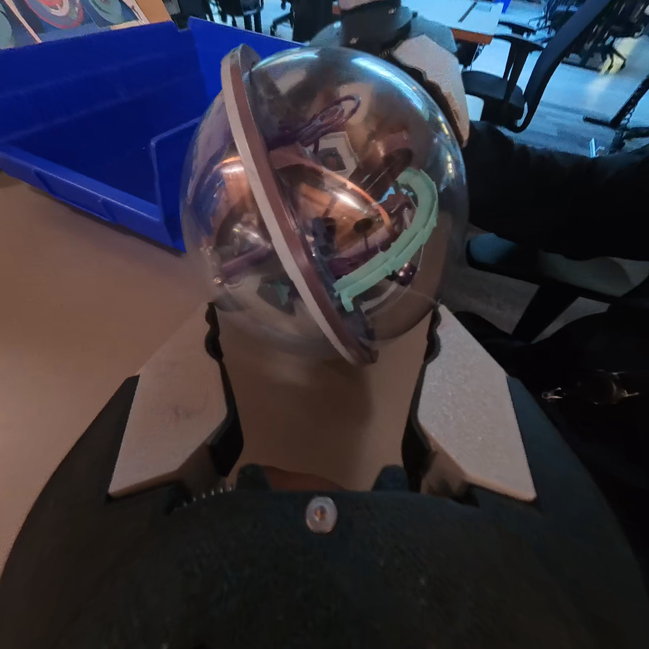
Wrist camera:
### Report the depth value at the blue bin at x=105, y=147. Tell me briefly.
Close to 318 mm.

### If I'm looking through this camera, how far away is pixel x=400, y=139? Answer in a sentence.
Pixel x=400, y=139 sits about 105 mm away.

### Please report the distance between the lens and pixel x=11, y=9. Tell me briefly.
Roughly 259 mm from the viewpoint.

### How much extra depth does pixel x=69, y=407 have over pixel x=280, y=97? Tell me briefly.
Roughly 71 mm.

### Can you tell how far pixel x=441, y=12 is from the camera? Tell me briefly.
Estimated at 1406 mm.

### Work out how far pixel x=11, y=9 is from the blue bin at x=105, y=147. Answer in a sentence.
It comes to 118 mm.

